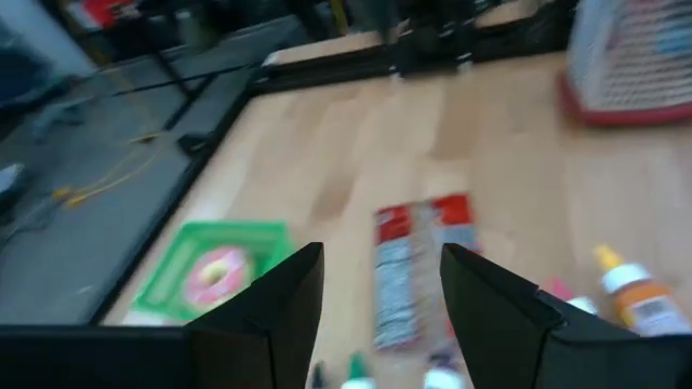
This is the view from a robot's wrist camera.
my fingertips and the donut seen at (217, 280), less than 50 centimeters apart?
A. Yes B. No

A

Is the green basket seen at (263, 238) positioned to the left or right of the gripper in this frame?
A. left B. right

A

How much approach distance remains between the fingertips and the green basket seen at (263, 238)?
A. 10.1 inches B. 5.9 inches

A

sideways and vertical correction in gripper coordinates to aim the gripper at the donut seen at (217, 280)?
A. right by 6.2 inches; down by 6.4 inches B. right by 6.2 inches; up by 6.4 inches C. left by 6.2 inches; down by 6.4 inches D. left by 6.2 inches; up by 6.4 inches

C

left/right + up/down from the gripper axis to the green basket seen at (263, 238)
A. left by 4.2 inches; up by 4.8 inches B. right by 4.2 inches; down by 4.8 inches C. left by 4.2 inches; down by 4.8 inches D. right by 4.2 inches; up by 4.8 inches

C

